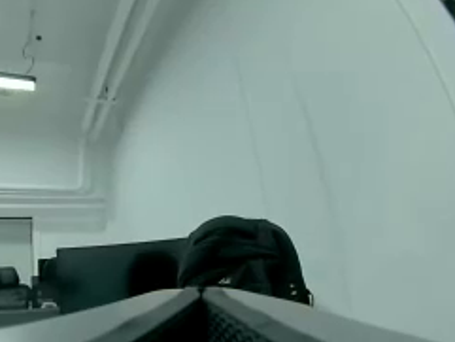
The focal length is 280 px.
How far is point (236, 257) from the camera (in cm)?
64.2
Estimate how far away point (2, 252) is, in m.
3.063
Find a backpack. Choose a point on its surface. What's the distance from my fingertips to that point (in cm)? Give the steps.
Where the fingertips would meet: pixel (190, 290), depth ≈ 10.7 cm
Backpack: pixel (244, 248), depth ≈ 63.8 cm
Ahead = object depth - fingertip depth = 63.8 - 10.7 = 53.1 cm
Right of the fingertips ≈ 9.1 cm
Down from the fingertips ≈ 16.1 cm
Total distance = √(ahead² + right² + down²) = √(53.1² + 9.1² + 16.1²) = 56.2 cm
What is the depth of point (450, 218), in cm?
57.3
